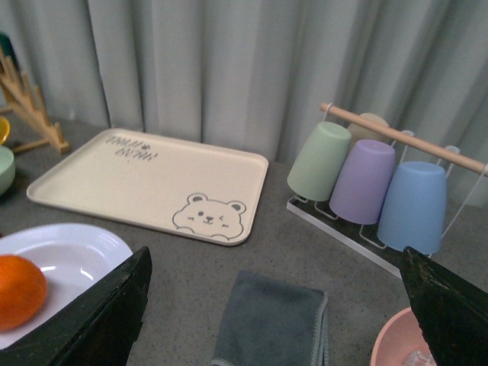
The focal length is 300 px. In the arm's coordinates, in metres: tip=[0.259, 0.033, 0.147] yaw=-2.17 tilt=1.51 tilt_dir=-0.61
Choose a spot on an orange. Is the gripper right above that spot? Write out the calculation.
Orange: pixel (23, 281)
Where the gripper would land: below the picture
Offset right in the picture ≈ -0.222 m
Offset up in the picture ≈ 0.138 m
Picture right, in the arm's axes = (cos(yaw), sin(yaw)) = (cos(-2.17), sin(-2.17)) = (-0.564, -0.826)
Picture up, in the arm's axes = (-sin(yaw), cos(yaw)) = (0.826, -0.564)
Move = offset right * picture right + offset up * picture up = -0.222 * (-0.564, -0.826) + 0.138 * (0.826, -0.564) = (0.239, 0.106) m
Target = tip + move = (0.259, 0.033) + (0.239, 0.106) = (0.498, 0.139) m
Length of the move = sqrt(0.239^2 + 0.106^2) = 0.261 m
Lined up (within 0.02 m)? 0.261 >= 0.02, so no
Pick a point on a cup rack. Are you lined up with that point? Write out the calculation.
Cup rack: pixel (316, 213)
Where the gripper would land: below the picture
Offset right in the picture ≈ 0.139 m
Offset up in the picture ≈ 0.339 m
Picture right, in the arm's axes = (cos(yaw), sin(yaw)) = (cos(-2.17), sin(-2.17)) = (-0.564, -0.826)
Picture up, in the arm's axes = (-sin(yaw), cos(yaw)) = (0.826, -0.564)
Move = offset right * picture right + offset up * picture up = 0.139 * (-0.564, -0.826) + 0.339 * (0.826, -0.564) = (0.202, -0.306) m
Target = tip + move = (0.259, 0.033) + (0.202, -0.306) = (0.461, -0.273) m
Length of the move = sqrt(0.202^2 + (-0.306)^2) = 0.367 m
Lined up (within 0.02 m)? 0.367 >= 0.02, so no
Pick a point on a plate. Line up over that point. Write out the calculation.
Plate: pixel (73, 255)
Where the gripper would land: below the picture
Offset right in the picture ≈ -0.215 m
Offset up in the picture ≈ 0.217 m
Picture right, in the arm's axes = (cos(yaw), sin(yaw)) = (cos(-2.17), sin(-2.17)) = (-0.564, -0.826)
Picture up, in the arm's axes = (-sin(yaw), cos(yaw)) = (0.826, -0.564)
Move = offset right * picture right + offset up * picture up = -0.215 * (-0.564, -0.826) + 0.217 * (0.826, -0.564) = (0.301, 0.055) m
Target = tip + move = (0.259, 0.033) + (0.301, 0.055) = (0.560, 0.088) m
Length of the move = sqrt(0.301^2 + 0.055^2) = 0.306 m
Already lined up (within 0.02 m)? 0.306 >= 0.02, so no
